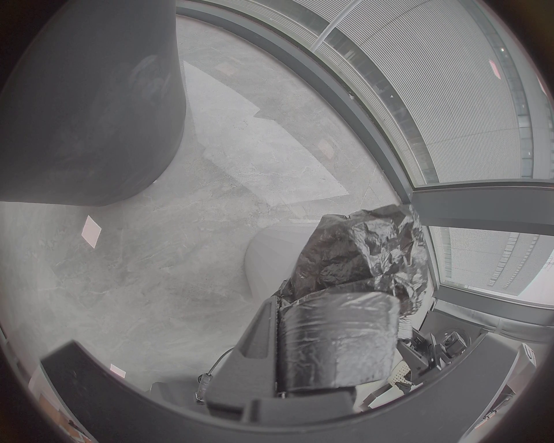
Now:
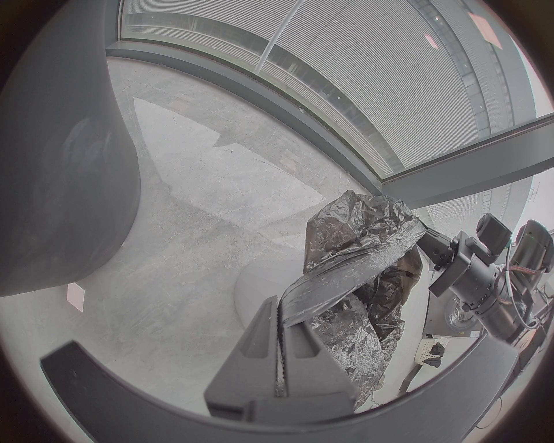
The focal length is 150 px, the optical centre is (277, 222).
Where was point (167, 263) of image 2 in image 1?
[192, 207]
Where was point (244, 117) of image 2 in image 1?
[293, 91]
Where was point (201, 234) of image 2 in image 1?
[230, 189]
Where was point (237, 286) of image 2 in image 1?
[250, 245]
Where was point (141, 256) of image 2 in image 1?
[170, 195]
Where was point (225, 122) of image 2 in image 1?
[274, 91]
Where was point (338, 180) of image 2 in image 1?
[371, 174]
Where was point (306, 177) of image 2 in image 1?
[341, 162]
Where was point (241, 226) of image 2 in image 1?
[268, 190]
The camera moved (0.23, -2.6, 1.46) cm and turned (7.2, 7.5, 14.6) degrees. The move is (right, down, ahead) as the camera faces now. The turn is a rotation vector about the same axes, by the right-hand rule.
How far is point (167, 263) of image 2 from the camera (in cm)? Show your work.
In image 1: (192, 207)
Lens distortion: too large to triangulate
Estimated depth ≈ 24.1 cm
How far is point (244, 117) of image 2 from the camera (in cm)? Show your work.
In image 1: (293, 91)
Lens distortion: too large to triangulate
Estimated depth ≈ 36.5 cm
